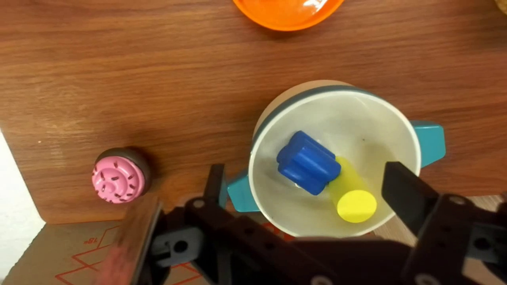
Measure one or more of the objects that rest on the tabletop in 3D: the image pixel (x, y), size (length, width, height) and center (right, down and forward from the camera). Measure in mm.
1. pink toy cupcake: [120, 175], [42, 39, 50], [-110, 22, 253] mm

